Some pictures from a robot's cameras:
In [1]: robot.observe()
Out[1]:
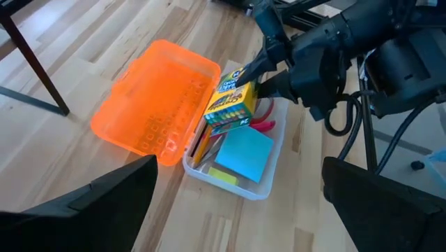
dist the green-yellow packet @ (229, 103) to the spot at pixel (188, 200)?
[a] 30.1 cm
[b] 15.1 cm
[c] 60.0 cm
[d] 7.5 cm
b
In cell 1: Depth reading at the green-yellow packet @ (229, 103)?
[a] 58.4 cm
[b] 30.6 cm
b
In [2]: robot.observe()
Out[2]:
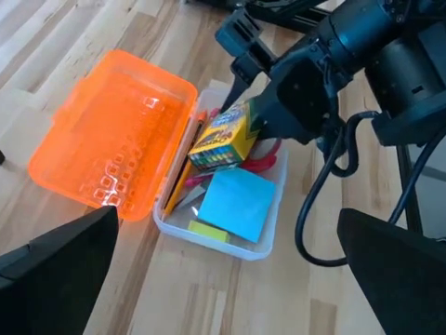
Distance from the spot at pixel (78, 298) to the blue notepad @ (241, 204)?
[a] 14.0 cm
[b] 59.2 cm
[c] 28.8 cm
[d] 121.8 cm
c
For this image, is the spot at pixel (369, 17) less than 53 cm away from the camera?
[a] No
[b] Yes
b
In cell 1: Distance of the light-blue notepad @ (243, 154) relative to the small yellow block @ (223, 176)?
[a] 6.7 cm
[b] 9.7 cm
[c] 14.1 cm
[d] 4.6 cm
d
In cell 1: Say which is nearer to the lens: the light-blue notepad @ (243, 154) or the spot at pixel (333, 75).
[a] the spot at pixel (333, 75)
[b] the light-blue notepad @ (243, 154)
a
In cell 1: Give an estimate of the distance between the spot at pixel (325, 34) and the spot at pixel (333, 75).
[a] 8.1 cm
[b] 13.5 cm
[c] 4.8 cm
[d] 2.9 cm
c
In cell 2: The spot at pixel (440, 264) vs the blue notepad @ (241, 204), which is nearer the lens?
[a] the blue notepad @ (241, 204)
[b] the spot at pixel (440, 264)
b
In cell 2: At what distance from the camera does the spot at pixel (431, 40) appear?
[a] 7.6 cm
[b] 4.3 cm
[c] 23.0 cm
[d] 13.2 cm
c
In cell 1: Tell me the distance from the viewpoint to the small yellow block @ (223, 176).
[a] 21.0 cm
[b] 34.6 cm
b
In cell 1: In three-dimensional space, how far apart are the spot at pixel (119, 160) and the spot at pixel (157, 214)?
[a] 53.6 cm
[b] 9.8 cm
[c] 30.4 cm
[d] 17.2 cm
b
